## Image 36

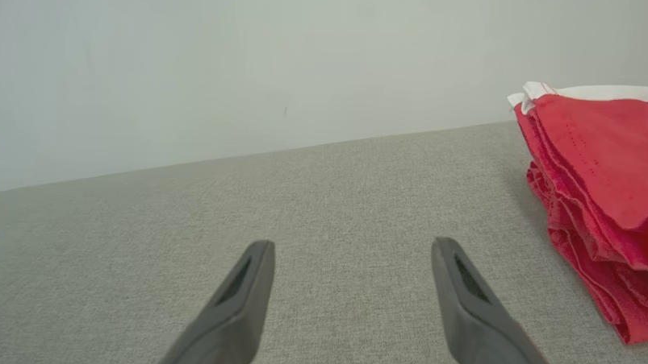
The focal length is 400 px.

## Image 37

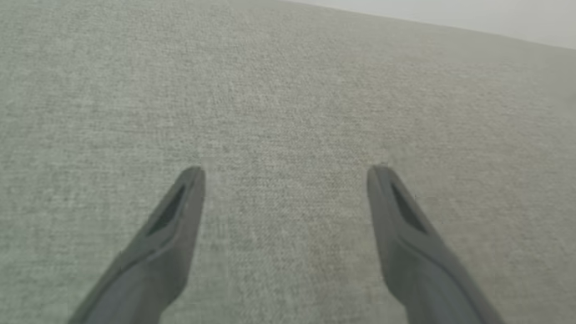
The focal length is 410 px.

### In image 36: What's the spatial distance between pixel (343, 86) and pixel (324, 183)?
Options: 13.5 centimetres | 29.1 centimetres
29.1 centimetres

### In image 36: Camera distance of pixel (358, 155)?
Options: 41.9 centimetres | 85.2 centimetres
41.9 centimetres

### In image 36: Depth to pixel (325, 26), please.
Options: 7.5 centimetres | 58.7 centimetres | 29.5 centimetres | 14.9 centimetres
58.7 centimetres

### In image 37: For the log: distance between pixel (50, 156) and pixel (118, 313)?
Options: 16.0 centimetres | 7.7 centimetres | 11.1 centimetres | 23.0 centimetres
7.7 centimetres

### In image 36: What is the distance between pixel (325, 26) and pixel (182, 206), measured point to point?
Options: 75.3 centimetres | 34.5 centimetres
34.5 centimetres

